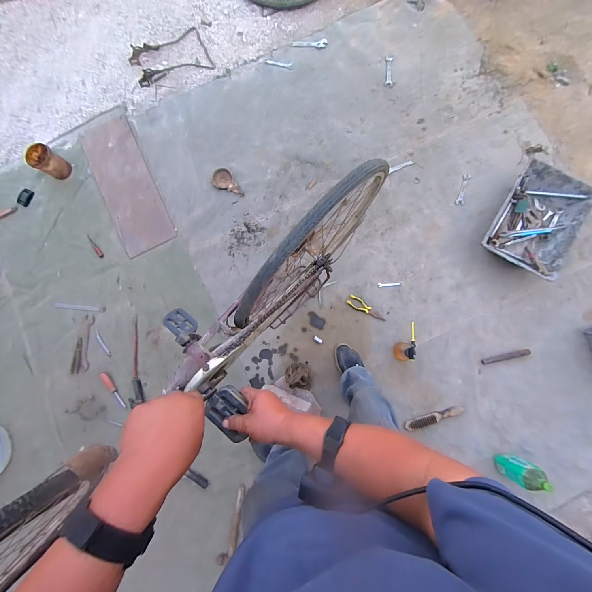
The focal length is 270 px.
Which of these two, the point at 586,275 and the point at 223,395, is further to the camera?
the point at 586,275

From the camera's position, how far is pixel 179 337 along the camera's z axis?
651mm

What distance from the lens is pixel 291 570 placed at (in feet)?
0.794

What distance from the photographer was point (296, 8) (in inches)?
53.92

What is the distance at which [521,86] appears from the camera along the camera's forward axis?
51.98 inches

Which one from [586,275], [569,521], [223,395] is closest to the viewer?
[223,395]

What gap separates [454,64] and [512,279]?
3.529 feet

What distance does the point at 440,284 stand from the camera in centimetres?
124.2

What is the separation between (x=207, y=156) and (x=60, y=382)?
1.292 m

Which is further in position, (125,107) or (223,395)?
(125,107)

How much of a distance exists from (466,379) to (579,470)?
0.512 m

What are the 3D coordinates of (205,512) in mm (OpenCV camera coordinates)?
(-387, 921, 1155)

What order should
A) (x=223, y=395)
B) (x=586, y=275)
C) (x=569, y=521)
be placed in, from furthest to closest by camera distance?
1. (x=586, y=275)
2. (x=569, y=521)
3. (x=223, y=395)

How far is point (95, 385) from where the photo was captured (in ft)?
4.186

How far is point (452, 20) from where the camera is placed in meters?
1.314

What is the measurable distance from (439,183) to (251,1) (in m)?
1.319

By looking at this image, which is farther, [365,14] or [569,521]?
[365,14]

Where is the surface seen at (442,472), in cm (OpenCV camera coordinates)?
(15.6, 18.7, 28.8)

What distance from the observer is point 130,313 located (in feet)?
4.214

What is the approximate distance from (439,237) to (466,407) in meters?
0.759

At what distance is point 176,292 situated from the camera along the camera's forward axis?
4.123ft

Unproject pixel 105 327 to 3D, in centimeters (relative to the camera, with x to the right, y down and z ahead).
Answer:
(-89.6, 14.8, 128.0)

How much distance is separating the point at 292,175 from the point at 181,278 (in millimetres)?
721
